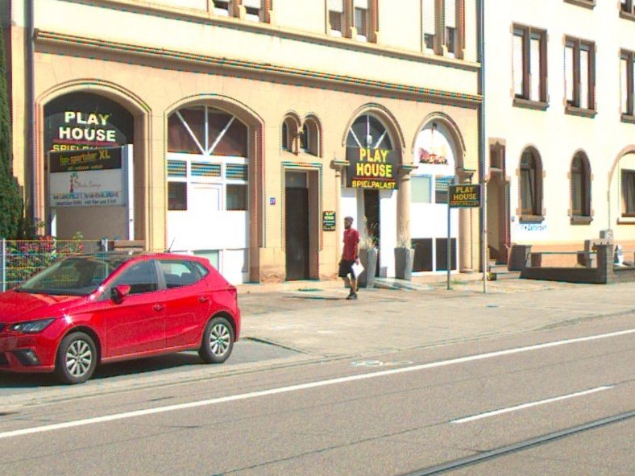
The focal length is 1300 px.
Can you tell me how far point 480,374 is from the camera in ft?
52.4

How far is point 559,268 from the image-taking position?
3990 cm

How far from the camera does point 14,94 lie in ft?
79.1

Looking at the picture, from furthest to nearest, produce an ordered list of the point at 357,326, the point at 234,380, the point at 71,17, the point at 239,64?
the point at 239,64 → the point at 71,17 → the point at 357,326 → the point at 234,380

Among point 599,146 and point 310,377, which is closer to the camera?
point 310,377

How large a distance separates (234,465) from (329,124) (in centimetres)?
2235

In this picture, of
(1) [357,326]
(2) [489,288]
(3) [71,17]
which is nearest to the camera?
(1) [357,326]

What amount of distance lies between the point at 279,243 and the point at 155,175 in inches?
160

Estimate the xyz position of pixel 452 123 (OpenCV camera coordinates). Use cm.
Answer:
(369, -299, 3548)

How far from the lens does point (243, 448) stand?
33.5ft

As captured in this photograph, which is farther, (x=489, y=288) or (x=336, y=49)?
(x=489, y=288)

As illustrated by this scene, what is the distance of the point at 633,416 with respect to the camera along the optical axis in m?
11.3

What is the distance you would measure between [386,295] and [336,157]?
3489 mm

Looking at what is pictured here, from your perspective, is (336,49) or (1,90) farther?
(336,49)

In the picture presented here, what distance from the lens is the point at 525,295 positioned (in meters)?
31.4

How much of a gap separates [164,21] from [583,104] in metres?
18.8

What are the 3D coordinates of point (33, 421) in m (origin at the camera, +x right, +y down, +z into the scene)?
(-2.78, 1.72, 12.88)

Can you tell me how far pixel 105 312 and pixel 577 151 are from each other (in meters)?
27.5

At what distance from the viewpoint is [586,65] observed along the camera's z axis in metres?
41.9

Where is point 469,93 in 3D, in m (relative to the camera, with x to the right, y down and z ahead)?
(4.24, -3.83, 36.07)

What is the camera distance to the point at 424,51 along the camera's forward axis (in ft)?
113

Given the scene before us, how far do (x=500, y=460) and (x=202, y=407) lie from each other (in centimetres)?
486

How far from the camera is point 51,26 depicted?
2473 centimetres
